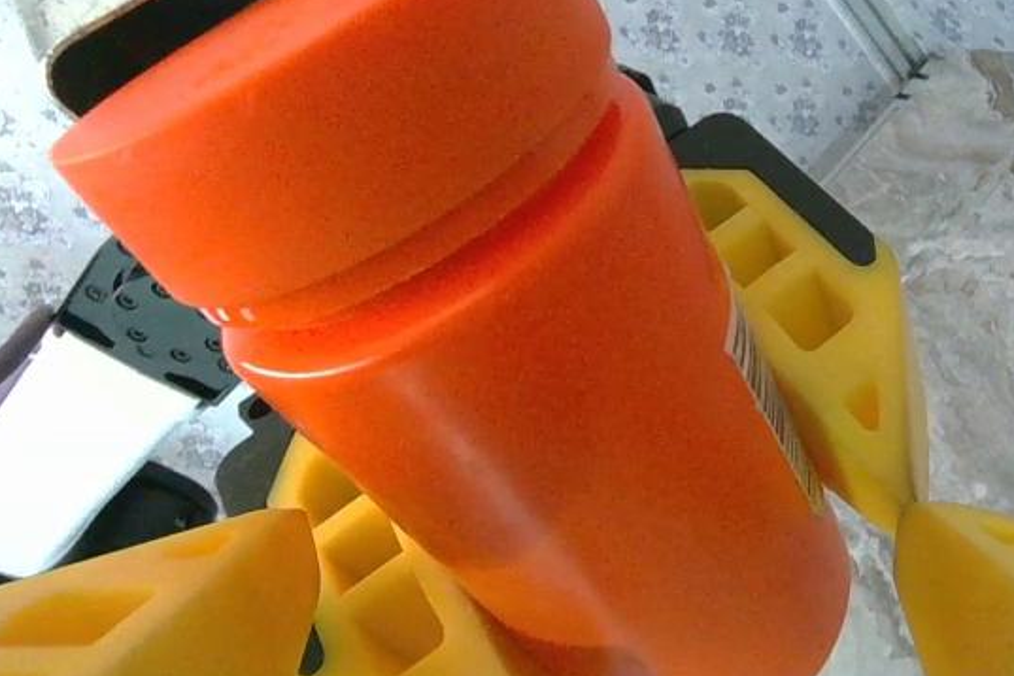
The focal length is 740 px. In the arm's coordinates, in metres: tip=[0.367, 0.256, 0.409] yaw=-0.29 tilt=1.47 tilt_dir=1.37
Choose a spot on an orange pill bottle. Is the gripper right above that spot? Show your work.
Orange pill bottle: pixel (540, 374)
Where the gripper would land: (607, 540)
Offset right in the picture ≈ 0.020 m (measured parallel to the ground, though from here the point appears left of the landing spot)
Offset up in the picture ≈ -0.012 m (measured parallel to the ground, though from here the point appears above the landing spot)
Picture right, in the arm's axes = (cos(yaw), sin(yaw)) = (cos(-0.29), sin(-0.29)) = (0.958, -0.286)
Picture up, in the arm's axes = (-sin(yaw), cos(yaw)) = (0.286, 0.958)
Move = offset right × picture right + offset up × picture up = 0.020 × (0.958, -0.286) + (-0.012) × (0.286, 0.958) = (0.016, -0.017) m
New position = tip + move = (0.367, 0.256) + (0.016, -0.017) = (0.383, 0.239) m
Distance to move = √(0.016² + (-0.017)²) = 0.023 m
Lined up (within 0.02 m)? 0.023 ≥ 0.02, so no
